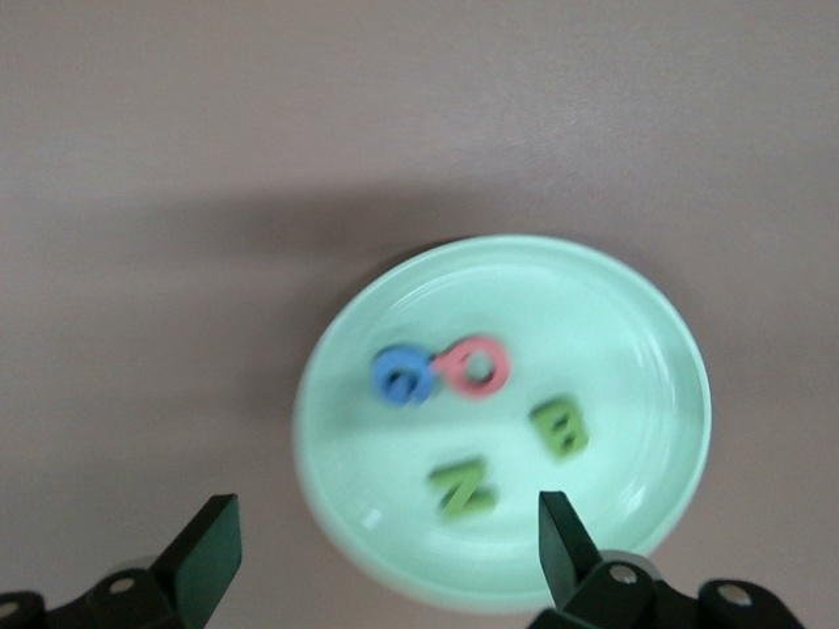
need to line up on the green plate @ column 590, row 334, how much each way
In cm, please. Just the number. Positive means left and down.
(-9, -4)
how far away is the green plate @ column 590, row 334 from the camera in this shot
In cm, please. Just the number.
25
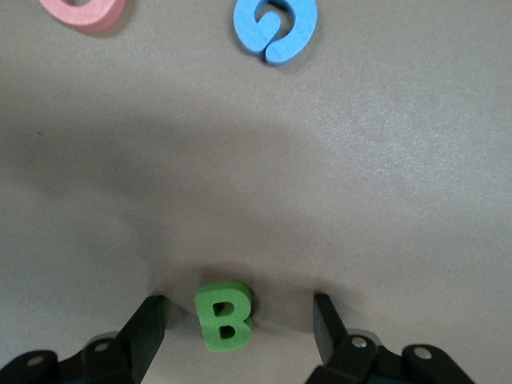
need to line up on the green letter @ column 222, row 303, how much each way
In cm, please. Just the number. Use signs: + is left and down.
(1, -1)
how far away is the green letter @ column 222, row 303 from the camera in this shot
In cm, please. Just the number.
14
